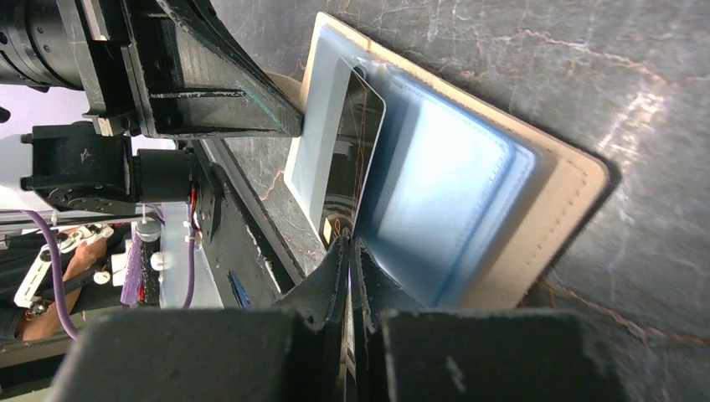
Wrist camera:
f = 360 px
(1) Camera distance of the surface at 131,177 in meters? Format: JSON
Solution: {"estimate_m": 0.378}
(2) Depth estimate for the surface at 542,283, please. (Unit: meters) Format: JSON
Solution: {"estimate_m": 0.102}
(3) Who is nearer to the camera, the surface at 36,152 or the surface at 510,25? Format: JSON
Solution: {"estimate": "surface at 510,25"}
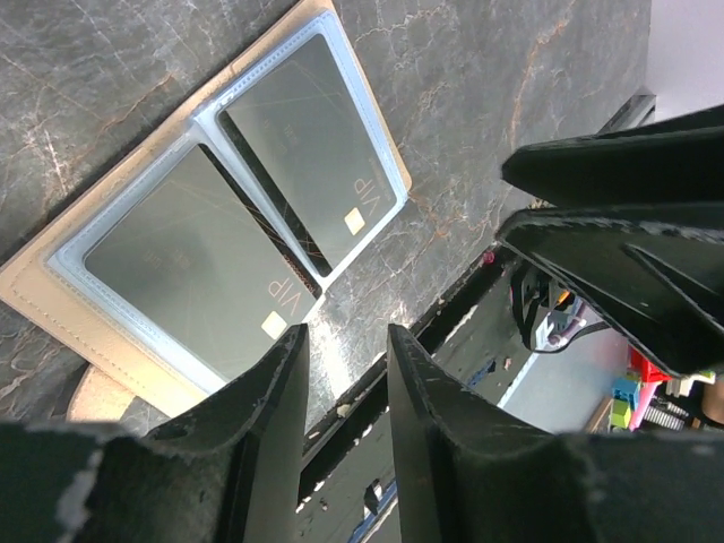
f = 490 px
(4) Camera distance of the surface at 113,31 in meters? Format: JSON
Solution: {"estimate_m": 0.142}
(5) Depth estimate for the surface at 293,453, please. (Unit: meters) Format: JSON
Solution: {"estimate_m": 0.100}
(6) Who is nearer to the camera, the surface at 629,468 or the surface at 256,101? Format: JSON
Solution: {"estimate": "surface at 629,468"}
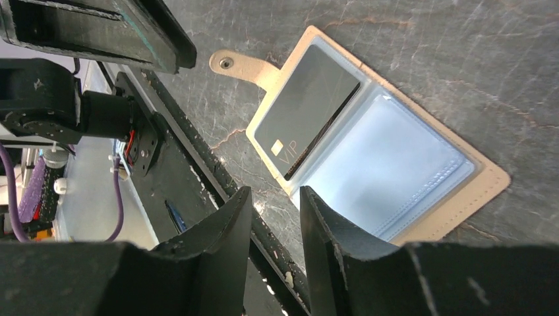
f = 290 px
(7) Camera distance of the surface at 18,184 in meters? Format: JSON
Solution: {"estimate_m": 1.074}
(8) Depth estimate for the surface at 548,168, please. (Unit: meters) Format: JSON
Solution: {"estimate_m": 0.122}
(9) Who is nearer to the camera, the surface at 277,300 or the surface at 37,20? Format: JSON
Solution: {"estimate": "surface at 37,20"}
